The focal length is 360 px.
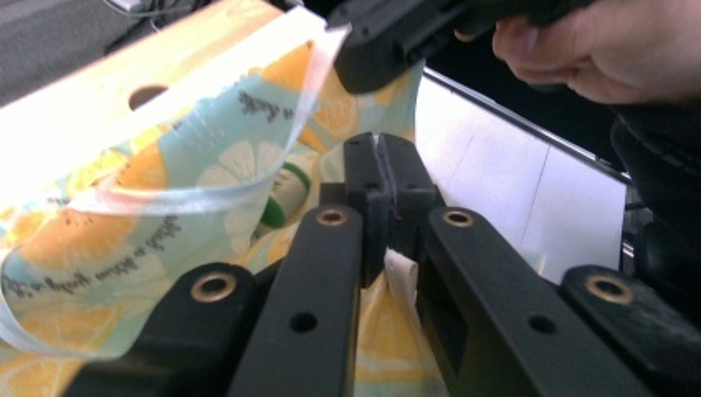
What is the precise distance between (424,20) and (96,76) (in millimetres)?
402

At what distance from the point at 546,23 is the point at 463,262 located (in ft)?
0.331

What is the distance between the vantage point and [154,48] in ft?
1.386

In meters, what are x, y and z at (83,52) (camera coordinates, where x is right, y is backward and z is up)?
(-0.882, -1.179, 0.484)

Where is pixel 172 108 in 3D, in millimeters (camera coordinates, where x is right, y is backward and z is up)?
(-180, -363, 91)

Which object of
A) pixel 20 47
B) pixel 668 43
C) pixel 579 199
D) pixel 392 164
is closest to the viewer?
pixel 392 164

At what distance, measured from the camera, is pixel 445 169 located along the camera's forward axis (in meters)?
0.401

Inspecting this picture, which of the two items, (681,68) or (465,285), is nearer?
(465,285)

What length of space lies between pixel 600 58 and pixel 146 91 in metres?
0.407

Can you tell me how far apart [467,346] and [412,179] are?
4.7 cm

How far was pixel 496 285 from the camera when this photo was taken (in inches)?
2.45

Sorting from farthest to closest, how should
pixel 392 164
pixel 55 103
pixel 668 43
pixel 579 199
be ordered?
pixel 579 199
pixel 55 103
pixel 668 43
pixel 392 164

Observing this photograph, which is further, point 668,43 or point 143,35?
point 143,35

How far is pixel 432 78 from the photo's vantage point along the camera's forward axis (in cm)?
49.0

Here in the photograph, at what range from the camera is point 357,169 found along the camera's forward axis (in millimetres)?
102

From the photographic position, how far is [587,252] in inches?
14.96

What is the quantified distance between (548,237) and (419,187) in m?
0.348

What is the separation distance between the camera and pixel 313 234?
7.8cm

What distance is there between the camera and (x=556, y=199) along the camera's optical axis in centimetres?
41.1

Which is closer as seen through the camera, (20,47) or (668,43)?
(668,43)

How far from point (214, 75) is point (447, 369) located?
0.415 metres

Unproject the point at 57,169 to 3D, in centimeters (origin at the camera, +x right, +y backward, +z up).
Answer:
(-23.9, -29.1, 2.3)

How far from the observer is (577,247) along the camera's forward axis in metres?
0.381
